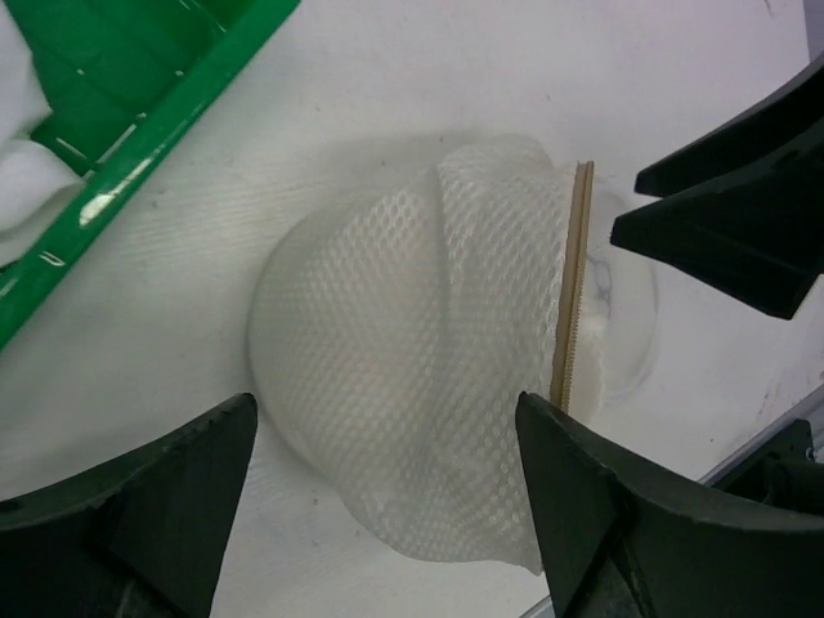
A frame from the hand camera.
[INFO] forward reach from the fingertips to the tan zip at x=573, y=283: 2.9 cm
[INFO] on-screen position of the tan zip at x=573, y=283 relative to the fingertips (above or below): above
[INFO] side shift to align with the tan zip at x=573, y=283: right 5.6 cm
